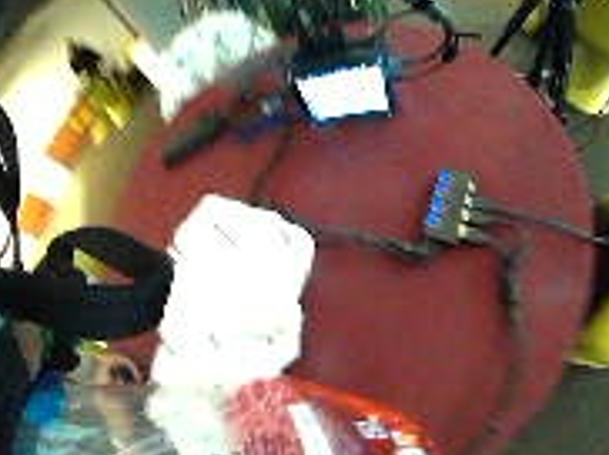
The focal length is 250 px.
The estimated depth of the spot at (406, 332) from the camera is 22.1 centimetres.
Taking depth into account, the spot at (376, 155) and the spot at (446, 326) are 22.9 centimetres apart.
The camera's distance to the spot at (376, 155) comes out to 32.3 centimetres.
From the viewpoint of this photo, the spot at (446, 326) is 20.7 centimetres away.
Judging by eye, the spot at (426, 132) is 30.8 centimetres from the camera.
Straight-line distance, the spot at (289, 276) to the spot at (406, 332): 12.8 centimetres.
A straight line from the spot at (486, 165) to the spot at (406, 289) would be 18.5 centimetres long.
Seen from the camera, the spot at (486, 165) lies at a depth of 25.5 centimetres.
